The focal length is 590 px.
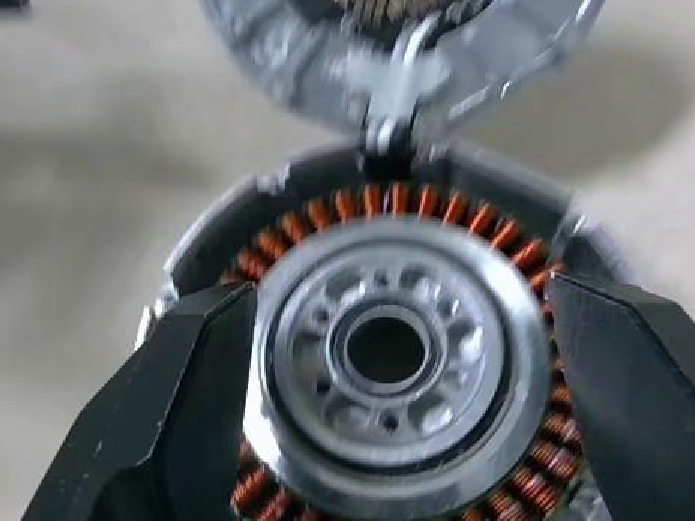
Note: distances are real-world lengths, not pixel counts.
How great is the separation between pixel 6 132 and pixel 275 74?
10.6 centimetres

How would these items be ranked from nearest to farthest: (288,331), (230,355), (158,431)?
(158,431)
(230,355)
(288,331)

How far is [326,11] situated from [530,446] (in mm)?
96

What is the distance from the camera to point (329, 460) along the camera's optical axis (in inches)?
4.14

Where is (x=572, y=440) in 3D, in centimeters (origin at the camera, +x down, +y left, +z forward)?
(3.2, -3.9, 10.6)

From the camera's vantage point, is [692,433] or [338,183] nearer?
[692,433]

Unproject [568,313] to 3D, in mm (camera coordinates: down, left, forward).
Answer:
(9, -38, 105)

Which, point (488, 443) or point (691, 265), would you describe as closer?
point (488, 443)

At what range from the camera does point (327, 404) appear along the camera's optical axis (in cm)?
11.0

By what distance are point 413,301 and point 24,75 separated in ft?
0.521

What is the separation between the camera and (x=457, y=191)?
0.129 m

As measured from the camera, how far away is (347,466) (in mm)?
105

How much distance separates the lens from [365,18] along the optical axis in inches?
4.95

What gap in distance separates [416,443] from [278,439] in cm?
2.4

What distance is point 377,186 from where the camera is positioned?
12.8 cm

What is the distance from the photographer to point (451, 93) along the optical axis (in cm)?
12.5

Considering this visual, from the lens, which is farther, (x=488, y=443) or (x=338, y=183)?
(x=338, y=183)

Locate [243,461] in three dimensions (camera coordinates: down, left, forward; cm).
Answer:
(3.6, 1.8, 10.7)

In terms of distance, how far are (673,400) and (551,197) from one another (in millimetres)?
60

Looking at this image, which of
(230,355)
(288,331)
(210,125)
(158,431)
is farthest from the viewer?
(210,125)

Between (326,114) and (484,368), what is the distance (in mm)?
62

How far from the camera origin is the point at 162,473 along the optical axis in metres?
0.063

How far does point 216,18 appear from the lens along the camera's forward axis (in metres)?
0.126
